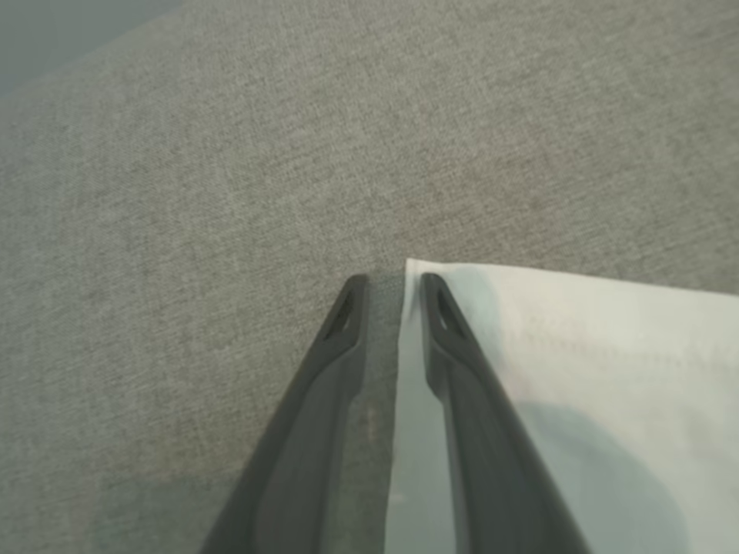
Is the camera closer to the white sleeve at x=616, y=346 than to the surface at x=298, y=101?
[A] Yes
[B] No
A
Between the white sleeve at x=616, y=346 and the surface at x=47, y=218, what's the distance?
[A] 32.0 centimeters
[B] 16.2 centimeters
B
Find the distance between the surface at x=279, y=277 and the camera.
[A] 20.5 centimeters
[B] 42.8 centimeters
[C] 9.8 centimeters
C
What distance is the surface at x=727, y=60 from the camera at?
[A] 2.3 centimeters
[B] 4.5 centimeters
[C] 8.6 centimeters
C
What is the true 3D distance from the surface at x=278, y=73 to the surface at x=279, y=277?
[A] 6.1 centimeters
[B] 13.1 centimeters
A
